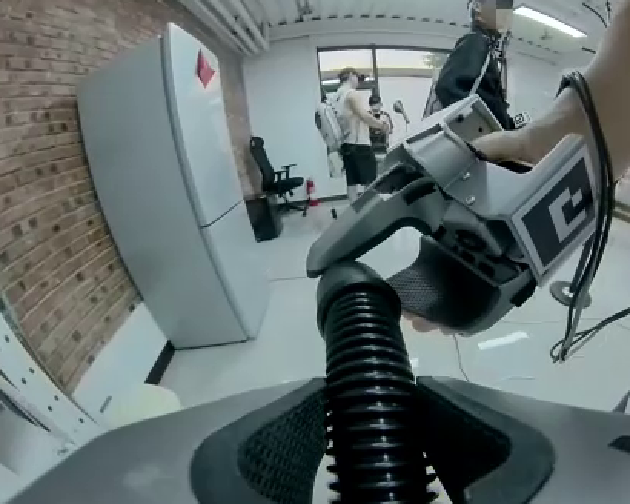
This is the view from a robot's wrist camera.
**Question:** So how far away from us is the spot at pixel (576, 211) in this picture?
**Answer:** ~7 cm

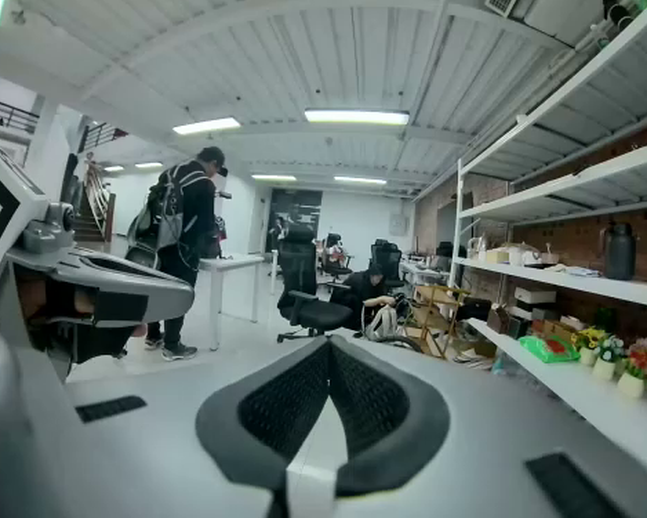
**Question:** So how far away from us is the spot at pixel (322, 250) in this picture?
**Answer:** ~446 cm

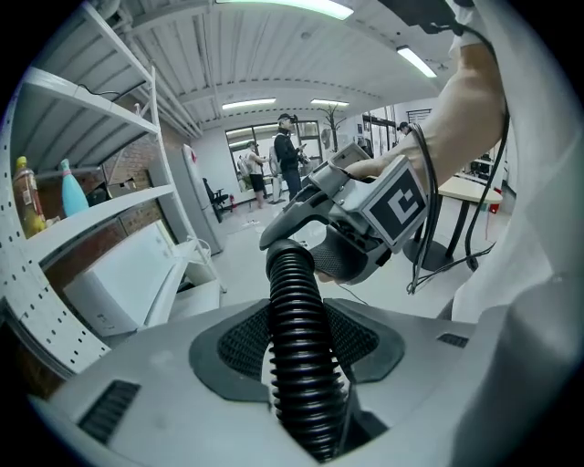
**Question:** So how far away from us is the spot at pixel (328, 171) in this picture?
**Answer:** ~14 cm

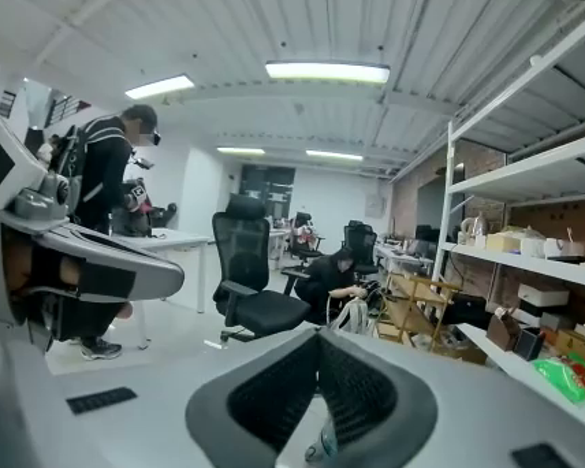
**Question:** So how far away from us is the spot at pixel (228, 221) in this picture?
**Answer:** ~138 cm

